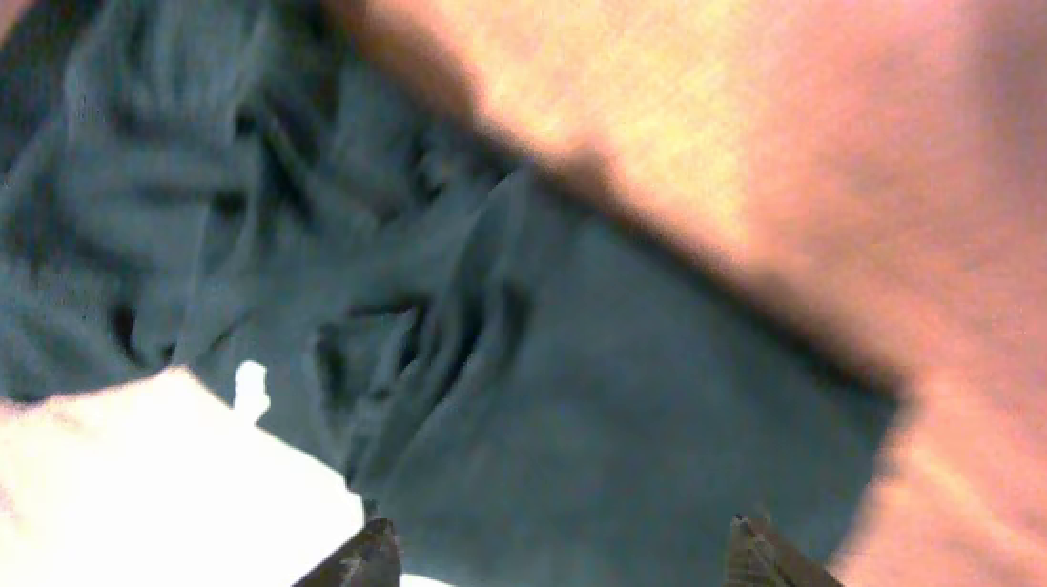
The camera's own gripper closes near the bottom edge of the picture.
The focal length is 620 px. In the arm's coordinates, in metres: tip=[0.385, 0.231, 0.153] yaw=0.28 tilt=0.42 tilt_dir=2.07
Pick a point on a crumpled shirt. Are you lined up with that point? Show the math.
Crumpled shirt: pixel (525, 382)
Where the gripper would land: (591, 438)
Offset right in the picture ≈ -0.022 m
Offset up in the picture ≈ 0.018 m
Picture right, in the arm's axes = (cos(yaw), sin(yaw)) = (cos(0.28), sin(0.28)) = (0.961, 0.276)
Picture up, in the arm's axes = (-sin(yaw), cos(yaw)) = (-0.276, 0.961)
Move = offset right * picture right + offset up * picture up = -0.022 * (0.961, 0.276) + 0.018 * (-0.276, 0.961) = (-0.026, 0.011) m
New position = tip + move = (0.385, 0.231) + (-0.026, 0.011) = (0.359, 0.242) m
Length of the move = sqrt((-0.026)^2 + 0.011^2) = 0.028 m
Lined up (within 0.02 m)? 0.028 >= 0.02, so no
